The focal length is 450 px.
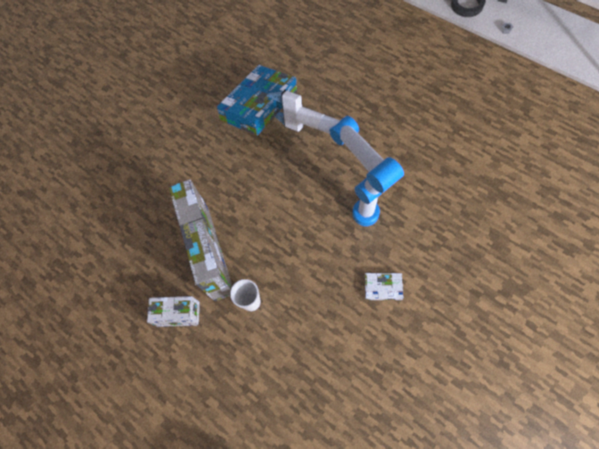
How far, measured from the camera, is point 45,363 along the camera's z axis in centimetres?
124.3

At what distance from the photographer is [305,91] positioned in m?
1.527

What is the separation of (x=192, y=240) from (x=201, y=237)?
22 millimetres

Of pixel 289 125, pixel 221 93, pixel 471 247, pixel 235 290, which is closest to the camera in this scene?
pixel 235 290

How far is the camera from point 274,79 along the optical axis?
1406mm

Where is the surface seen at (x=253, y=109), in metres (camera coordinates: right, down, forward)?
(-0.137, -0.342, 1.334)

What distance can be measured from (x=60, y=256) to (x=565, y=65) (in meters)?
1.700

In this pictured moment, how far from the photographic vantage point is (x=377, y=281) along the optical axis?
1256mm

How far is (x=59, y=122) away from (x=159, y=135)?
37.6 cm

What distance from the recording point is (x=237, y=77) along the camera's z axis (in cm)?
156.6

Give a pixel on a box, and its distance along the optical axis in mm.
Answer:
(383, 286), 1251 mm

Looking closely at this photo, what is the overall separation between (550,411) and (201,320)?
3.007 ft

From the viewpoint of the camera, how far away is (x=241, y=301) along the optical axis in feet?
4.113

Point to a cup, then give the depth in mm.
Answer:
[245, 295], 1275 mm

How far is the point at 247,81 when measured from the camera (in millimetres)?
1409

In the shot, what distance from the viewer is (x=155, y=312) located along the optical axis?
1201 mm

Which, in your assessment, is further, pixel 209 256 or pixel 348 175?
pixel 348 175

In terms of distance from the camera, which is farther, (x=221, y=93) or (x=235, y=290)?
(x=221, y=93)

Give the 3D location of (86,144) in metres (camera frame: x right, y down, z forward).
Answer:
(-0.723, -0.271, 1.501)
